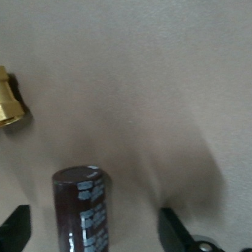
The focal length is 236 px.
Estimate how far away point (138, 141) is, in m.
0.14
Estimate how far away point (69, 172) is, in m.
0.14
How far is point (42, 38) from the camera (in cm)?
14.7
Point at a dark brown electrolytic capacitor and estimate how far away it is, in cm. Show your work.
Location: (83, 217)
Edge pixels: (56, 221), (107, 219)
Span in pixels = sqrt((107 - 56)^2 + (221 - 219)^2) = 51 px
Physical span ≈ 3.0 cm
Depth = focal length * physical span / span in pixels = 236 * 3.0 / 51 = 13.9 cm
